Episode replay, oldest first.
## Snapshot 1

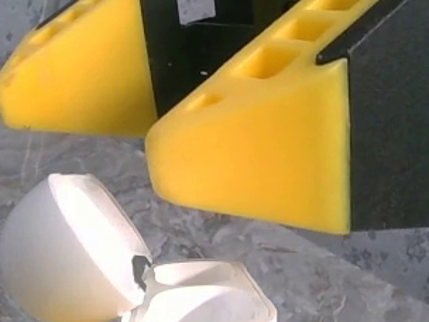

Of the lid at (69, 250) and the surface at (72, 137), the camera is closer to the lid at (69, 250).
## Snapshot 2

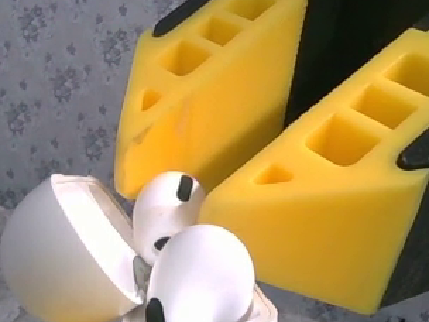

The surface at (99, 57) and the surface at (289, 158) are 657 mm apart.
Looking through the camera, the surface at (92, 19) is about 701 mm away.
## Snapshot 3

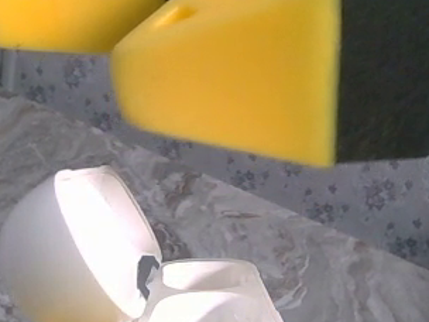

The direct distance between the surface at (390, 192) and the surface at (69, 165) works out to 416 mm.
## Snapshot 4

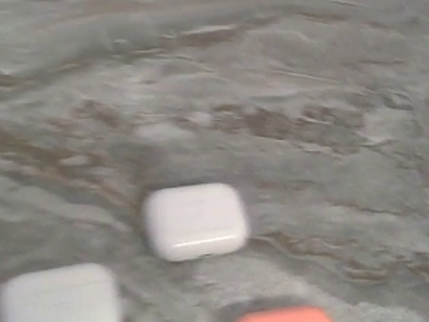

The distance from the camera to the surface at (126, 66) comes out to 402 mm.
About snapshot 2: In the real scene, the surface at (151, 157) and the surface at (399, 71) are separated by 50 mm, point to point.
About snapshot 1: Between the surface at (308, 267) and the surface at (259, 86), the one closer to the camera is the surface at (259, 86).
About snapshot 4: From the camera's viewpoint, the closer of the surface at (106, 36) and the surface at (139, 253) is the surface at (139, 253).
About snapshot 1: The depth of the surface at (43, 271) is 82 mm.
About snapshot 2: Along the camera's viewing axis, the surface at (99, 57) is 713 mm out.
